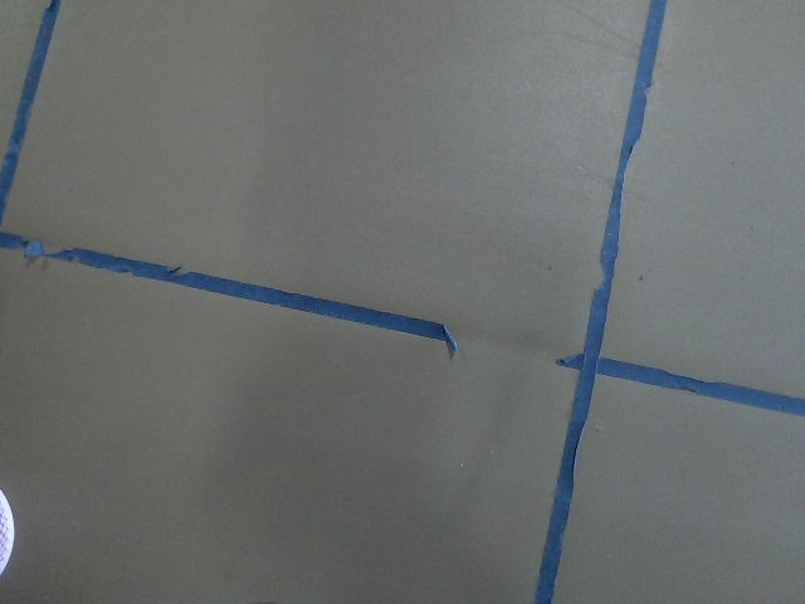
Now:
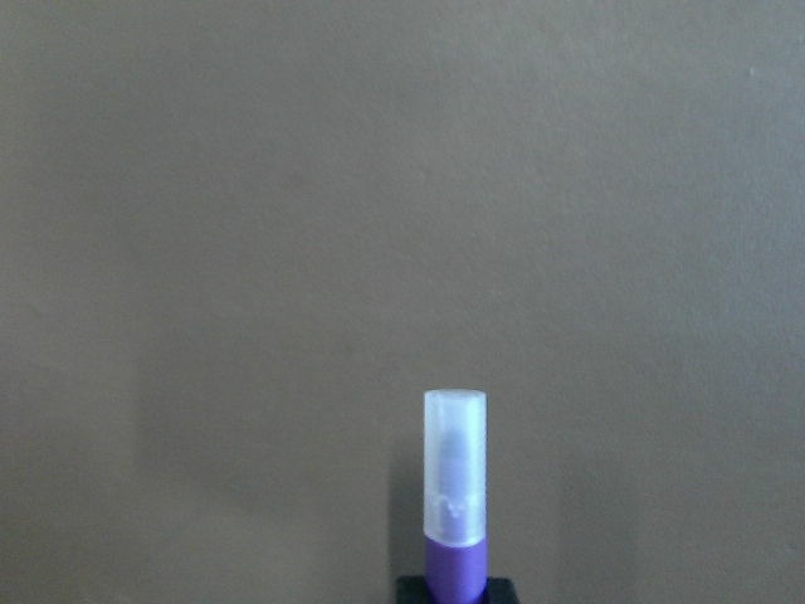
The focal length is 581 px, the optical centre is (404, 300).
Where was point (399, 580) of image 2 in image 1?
out of view
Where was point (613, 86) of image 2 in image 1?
[389, 457]
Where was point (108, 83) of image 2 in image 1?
[129, 409]
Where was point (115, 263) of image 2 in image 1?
[117, 508]
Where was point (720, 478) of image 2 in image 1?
out of view
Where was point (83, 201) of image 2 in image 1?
[106, 471]
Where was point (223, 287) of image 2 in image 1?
[170, 531]
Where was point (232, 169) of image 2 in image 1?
[185, 467]
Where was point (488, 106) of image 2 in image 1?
[323, 457]
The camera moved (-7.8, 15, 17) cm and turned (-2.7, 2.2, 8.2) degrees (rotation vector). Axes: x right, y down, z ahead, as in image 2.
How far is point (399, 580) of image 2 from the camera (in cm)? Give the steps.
In image 1: out of view, so can't triangulate
Depth ≈ 14.4 cm
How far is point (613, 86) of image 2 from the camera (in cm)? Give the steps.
In image 1: (389, 457)
Lens distortion: small
Corrected for the turn = (389, 457) rotated by (2.7, -2.2, -8.2) degrees = (387, 430)
Disparity in y = 430 − 86 = 344 px
Pixels from centre = 430 − 300 = 130 px
Depth = (focal length × move down − pixels from centre × move ahead) / disparity = (581 × 15 − 130 × 17) / 344 = (8715 − 2210) / 344 = 6505 / 344 = 18.9 cm
